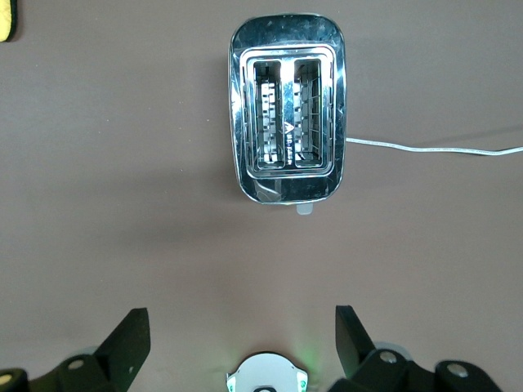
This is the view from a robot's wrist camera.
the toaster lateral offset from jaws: Right 4.5 cm
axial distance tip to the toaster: 26.7 cm
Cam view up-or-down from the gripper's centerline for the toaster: Up
